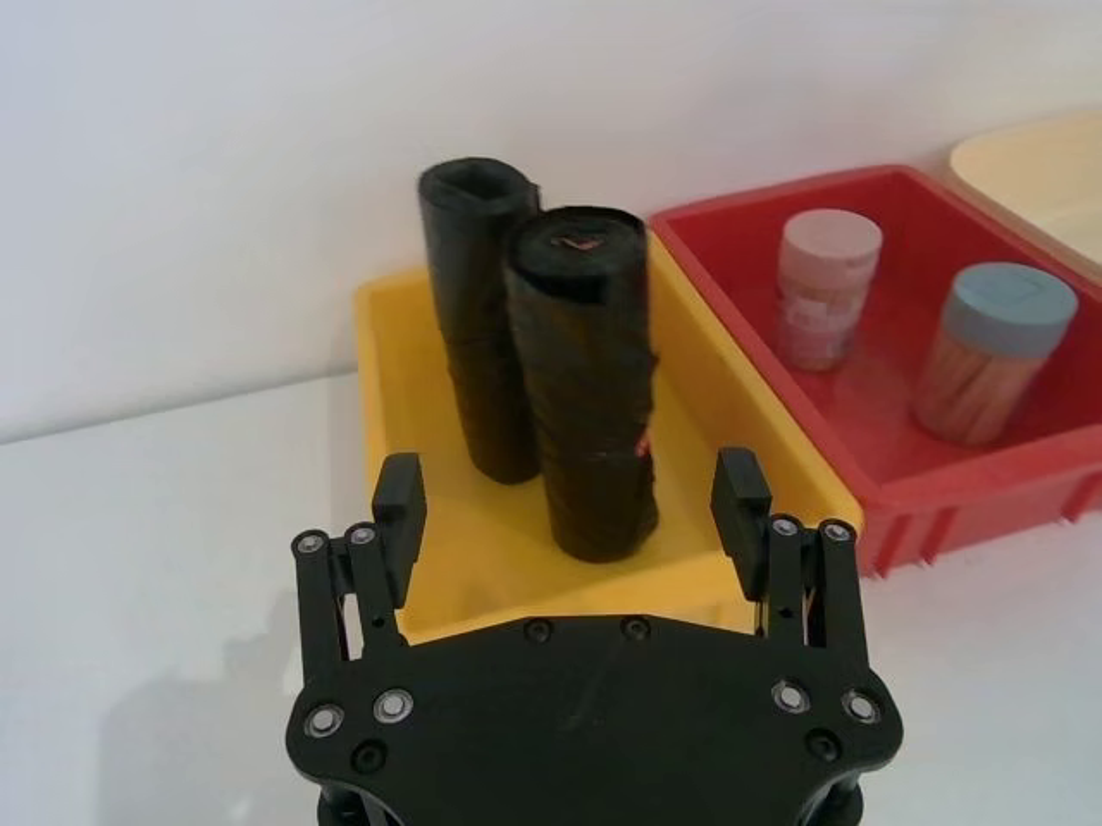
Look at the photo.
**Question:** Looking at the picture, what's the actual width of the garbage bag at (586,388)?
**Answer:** 4.7 cm.

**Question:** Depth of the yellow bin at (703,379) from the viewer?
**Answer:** 35.8 cm.

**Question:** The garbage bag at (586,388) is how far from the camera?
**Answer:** 24.3 cm.

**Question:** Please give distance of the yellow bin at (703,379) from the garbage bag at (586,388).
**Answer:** 13.4 cm.

